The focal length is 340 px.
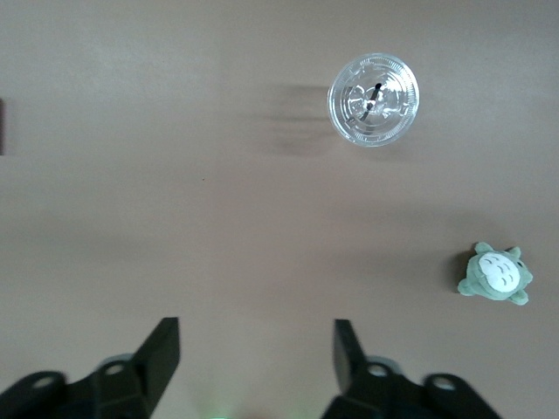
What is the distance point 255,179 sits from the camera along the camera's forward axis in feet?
1.742

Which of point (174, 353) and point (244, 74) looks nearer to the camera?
point (174, 353)

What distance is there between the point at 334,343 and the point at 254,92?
0.421 metres

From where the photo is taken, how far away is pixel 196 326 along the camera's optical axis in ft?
1.953

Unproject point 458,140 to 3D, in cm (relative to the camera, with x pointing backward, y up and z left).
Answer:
(-51.9, 10.9, -27.4)

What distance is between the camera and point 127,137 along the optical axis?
0.513 metres

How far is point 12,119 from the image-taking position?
50.5 cm

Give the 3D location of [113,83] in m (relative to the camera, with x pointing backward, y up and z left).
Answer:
(-0.493, 0.188, 0.247)

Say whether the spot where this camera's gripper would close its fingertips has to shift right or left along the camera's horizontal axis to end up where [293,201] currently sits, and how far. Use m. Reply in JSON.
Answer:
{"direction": "right", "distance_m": 0.029}

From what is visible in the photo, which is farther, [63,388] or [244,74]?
[244,74]

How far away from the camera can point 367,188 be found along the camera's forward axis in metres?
0.537

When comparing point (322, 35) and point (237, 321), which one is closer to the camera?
point (322, 35)

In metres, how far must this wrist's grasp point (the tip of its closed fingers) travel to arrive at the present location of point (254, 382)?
0.532

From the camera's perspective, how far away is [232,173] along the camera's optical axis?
52.8 cm

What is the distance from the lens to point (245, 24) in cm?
47.5

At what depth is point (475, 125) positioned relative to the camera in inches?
20.20

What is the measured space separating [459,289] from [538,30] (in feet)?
1.343

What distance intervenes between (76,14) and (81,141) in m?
0.177

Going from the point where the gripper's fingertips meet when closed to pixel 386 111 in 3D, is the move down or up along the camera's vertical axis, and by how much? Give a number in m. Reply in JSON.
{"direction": "up", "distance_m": 0.170}

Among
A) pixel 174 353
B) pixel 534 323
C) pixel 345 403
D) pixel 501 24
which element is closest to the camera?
pixel 345 403

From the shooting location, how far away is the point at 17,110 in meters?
0.502

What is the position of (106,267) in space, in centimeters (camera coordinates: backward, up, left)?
(-56.6, -9.6, 29.4)

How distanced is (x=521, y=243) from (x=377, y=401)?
0.599 metres

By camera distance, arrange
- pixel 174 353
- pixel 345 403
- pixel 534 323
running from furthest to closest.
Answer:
1. pixel 534 323
2. pixel 174 353
3. pixel 345 403

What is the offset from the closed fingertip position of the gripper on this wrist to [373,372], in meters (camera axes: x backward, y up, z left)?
(0.055, 0.007, -0.040)

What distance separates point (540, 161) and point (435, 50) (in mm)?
246

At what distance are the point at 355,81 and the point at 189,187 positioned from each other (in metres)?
0.298
